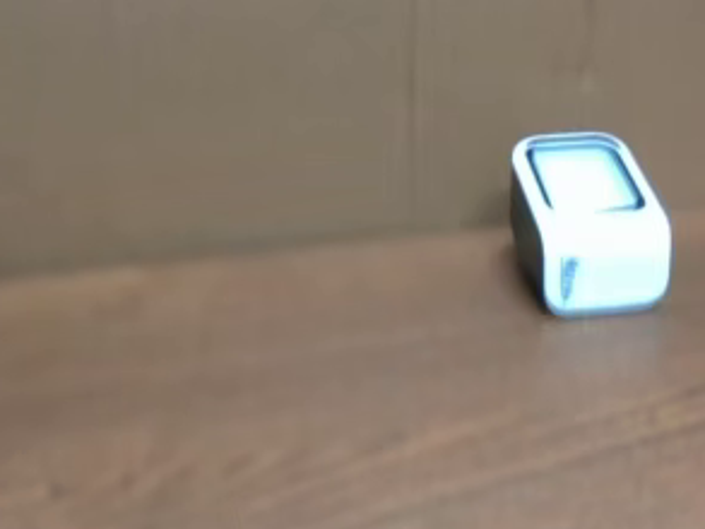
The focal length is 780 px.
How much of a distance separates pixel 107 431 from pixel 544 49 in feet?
1.436

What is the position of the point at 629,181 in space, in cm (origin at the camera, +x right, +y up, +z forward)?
(20.0, 6.0, 55.7)

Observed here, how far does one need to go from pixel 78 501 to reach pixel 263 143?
322 mm

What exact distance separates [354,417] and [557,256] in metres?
0.178

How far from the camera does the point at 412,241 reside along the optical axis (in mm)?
657

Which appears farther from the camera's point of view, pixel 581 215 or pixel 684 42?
pixel 684 42

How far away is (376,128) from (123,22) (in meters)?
0.206

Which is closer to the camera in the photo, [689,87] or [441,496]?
[441,496]

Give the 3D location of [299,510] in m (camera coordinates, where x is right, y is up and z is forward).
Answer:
(-0.026, -0.122, 0.387)

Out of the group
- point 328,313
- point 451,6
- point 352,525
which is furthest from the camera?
point 451,6

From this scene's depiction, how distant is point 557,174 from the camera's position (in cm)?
56.3

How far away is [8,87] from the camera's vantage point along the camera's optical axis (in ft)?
1.923

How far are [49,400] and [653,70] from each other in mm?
529

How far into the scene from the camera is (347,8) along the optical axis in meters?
0.594

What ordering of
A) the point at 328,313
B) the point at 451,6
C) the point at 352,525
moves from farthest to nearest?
the point at 451,6 → the point at 328,313 → the point at 352,525

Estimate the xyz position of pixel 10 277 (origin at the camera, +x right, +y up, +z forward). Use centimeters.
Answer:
(-27.1, -1.1, 63.2)

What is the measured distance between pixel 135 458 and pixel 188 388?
6.5 cm

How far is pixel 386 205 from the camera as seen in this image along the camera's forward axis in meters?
0.666

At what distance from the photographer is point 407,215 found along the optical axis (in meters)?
0.672

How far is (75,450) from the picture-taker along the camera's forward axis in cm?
43.6

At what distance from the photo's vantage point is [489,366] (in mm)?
489

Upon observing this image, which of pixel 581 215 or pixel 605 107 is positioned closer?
pixel 581 215

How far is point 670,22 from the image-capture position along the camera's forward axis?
63.4cm
